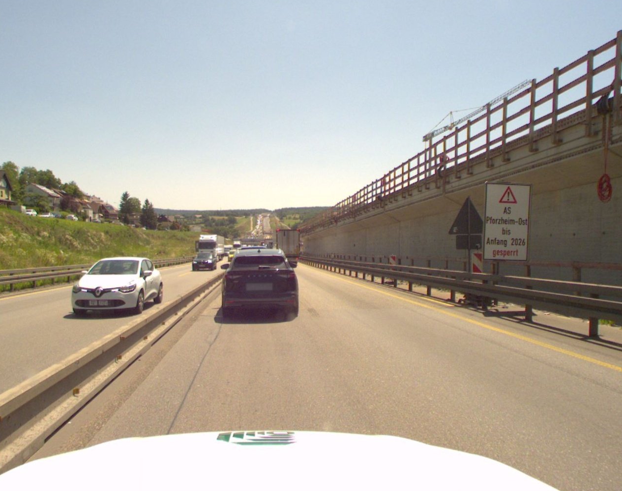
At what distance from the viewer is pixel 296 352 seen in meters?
7.25

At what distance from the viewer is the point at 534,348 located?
7.77m

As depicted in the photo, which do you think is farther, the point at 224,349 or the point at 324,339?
the point at 324,339

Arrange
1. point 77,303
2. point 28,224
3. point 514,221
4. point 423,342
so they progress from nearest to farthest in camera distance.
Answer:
point 423,342, point 514,221, point 77,303, point 28,224

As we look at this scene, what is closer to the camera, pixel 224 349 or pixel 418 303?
pixel 224 349

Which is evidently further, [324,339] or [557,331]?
[557,331]

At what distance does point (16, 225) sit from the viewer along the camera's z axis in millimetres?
43321

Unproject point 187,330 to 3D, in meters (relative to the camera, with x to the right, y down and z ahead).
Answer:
(-2.51, 1.67, 9.26)

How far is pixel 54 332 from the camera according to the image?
28.6 feet

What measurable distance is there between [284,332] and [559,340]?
4.60 metres

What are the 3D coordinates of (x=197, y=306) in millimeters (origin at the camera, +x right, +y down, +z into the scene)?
(-3276, 1730, 13244)

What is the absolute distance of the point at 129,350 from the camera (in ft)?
21.2

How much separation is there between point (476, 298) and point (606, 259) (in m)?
3.61

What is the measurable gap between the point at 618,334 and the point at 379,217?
1019 inches

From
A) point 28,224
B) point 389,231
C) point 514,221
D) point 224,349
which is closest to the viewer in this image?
point 224,349

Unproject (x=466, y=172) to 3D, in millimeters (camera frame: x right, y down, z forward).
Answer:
(5994, -2853, 19907)

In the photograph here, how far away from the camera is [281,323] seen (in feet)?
33.2

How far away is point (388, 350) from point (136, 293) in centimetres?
735

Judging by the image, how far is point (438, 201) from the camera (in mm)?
23737

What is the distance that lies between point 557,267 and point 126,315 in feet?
43.1

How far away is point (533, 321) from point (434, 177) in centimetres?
1374

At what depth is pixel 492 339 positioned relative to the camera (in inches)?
334

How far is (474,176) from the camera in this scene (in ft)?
63.6
